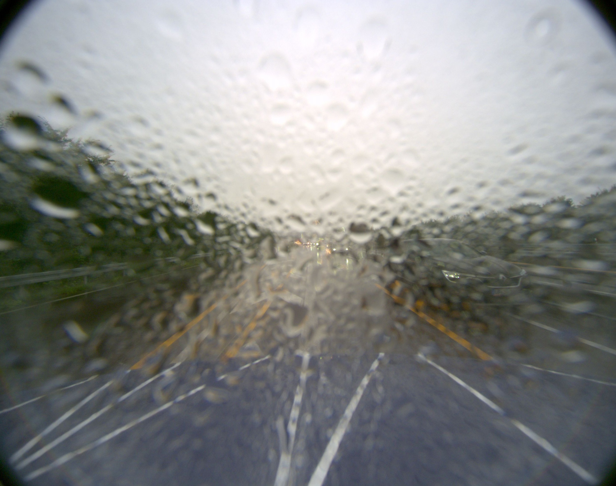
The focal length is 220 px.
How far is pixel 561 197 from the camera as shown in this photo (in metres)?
34.1

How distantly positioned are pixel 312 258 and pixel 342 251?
4.81m

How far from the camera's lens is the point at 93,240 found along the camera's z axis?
12.9 metres

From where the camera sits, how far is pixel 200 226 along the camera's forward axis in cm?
3080

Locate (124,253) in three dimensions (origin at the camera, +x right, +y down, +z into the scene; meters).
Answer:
(-12.85, 0.54, 15.08)

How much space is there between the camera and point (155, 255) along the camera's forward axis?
59.7ft

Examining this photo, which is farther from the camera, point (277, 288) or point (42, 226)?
point (42, 226)

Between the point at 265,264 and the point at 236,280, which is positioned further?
the point at 265,264

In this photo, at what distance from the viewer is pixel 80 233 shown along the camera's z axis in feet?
39.4

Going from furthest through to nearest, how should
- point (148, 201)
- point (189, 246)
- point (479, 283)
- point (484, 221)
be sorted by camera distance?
point (484, 221), point (189, 246), point (148, 201), point (479, 283)

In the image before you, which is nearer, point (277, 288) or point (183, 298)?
point (183, 298)

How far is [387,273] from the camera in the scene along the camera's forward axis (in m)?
7.59

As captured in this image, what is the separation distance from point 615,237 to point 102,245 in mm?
53369

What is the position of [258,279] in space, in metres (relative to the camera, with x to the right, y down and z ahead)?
(-2.38, 1.59, 10.10)

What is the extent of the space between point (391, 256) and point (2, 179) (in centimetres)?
1605

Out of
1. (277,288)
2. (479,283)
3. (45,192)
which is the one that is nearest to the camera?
(479,283)

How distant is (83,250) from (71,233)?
1045mm

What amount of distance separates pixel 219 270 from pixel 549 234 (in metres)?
53.5

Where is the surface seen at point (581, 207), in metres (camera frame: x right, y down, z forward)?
(38.38, -5.42, 30.44)

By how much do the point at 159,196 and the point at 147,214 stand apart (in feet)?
6.03

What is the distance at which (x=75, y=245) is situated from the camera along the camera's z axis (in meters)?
11.7

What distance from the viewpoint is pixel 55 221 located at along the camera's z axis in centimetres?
1068

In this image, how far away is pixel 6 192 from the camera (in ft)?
29.8
